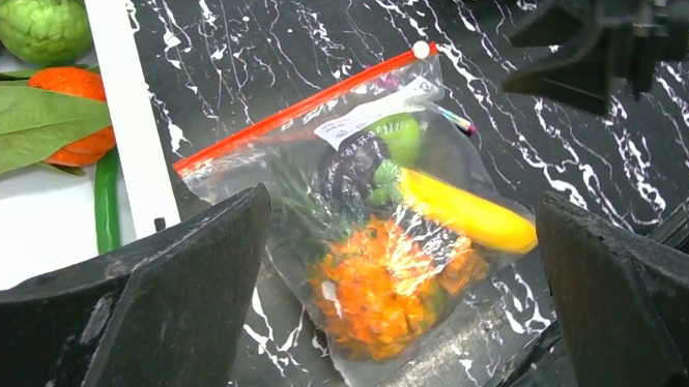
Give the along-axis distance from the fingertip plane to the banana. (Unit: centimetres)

10.8cm

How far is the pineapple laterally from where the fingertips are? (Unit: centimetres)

left 1.7cm

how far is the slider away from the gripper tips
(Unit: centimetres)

35.2cm

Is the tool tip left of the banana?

yep

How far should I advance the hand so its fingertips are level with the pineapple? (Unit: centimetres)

4.4cm

